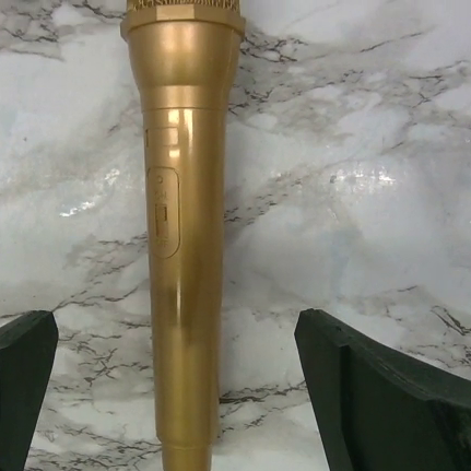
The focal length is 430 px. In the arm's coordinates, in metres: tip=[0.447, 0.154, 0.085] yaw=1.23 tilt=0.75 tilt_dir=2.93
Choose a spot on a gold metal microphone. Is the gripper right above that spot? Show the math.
Gold metal microphone: at (184, 43)
Spot straight below the gripper: (188, 300)
Gap right in the picture ≈ 0.002 m
Gap up in the picture ≈ 0.098 m
Picture right, in the arm's axes = (cos(yaw), sin(yaw)) = (cos(1.23), sin(1.23)) = (0.334, 0.942)
Picture up, in the arm's axes = (-sin(yaw), cos(yaw)) = (-0.942, 0.334)
Move = gap right × picture right + gap up × picture up = 0.002 × (0.334, 0.942) + 0.098 × (-0.942, 0.334) = (-0.092, 0.035) m
Goal = tip + move = (0.447, 0.154) + (-0.092, 0.035) = (0.355, 0.189) m
Distance to move = √((-0.092)² + 0.035²) = 0.098 m
Lined up (within 0.02 m)? 0.098 ≥ 0.02, so no
